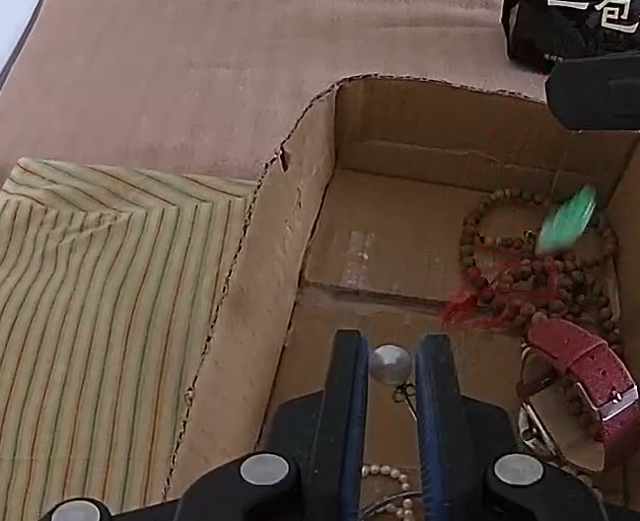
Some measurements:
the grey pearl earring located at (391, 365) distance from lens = 19.8cm
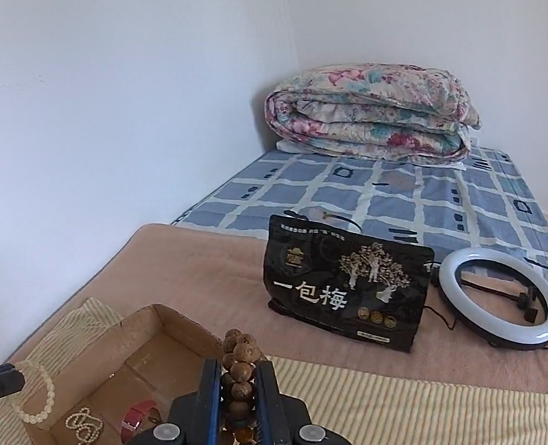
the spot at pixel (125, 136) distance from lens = 68.8cm
